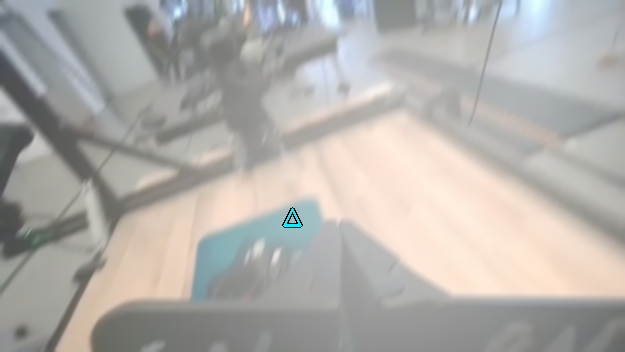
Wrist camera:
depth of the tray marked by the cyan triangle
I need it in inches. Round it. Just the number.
18

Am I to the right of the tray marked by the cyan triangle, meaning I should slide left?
yes

